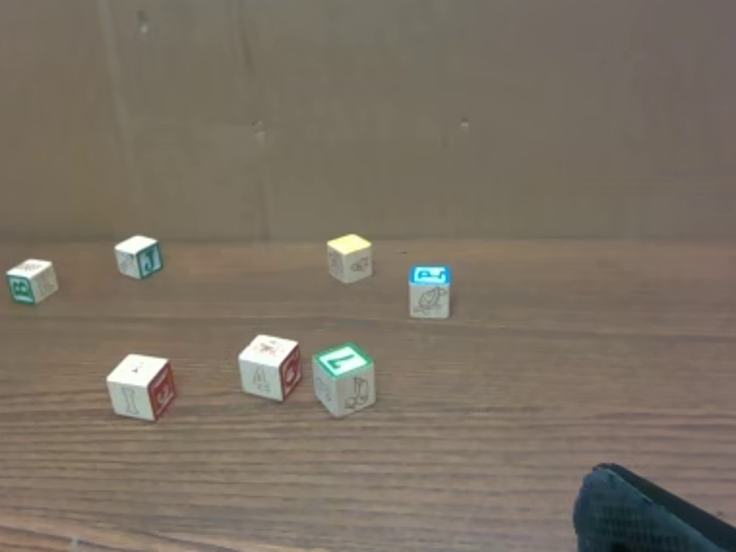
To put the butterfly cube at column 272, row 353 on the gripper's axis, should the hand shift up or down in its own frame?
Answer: In the end effector's frame, pointing straight at the butterfly cube at column 272, row 353 requires the gripper to move down.
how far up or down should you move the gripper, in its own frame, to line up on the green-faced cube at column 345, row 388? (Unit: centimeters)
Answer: In the gripper's own frame, the vertical correction needed to align with the green-faced cube at column 345, row 388 is 15.8 cm down.
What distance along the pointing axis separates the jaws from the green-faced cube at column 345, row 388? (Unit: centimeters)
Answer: 24.6 cm in the pointing direction.
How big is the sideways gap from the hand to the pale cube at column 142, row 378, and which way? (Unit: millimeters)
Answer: 88 mm to the left to line up with the pale cube at column 142, row 378.
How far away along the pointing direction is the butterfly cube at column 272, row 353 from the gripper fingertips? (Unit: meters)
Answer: 0.277 m ahead.
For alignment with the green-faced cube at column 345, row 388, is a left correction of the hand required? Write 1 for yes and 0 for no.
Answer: 0
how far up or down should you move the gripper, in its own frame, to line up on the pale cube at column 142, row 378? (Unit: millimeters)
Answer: The TCP, moving up or down in the tool frame to center on the pale cube at column 142, row 378, needs to go 162 mm down.
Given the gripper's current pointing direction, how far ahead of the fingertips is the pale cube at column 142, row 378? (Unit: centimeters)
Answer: 26.1 cm from the fingertips.
